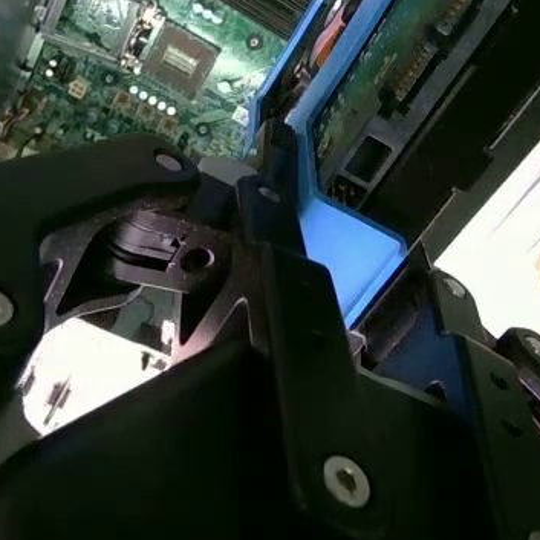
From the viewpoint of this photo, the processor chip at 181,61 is 42.5 centimetres away.
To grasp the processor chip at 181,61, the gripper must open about 4.1 centimetres.
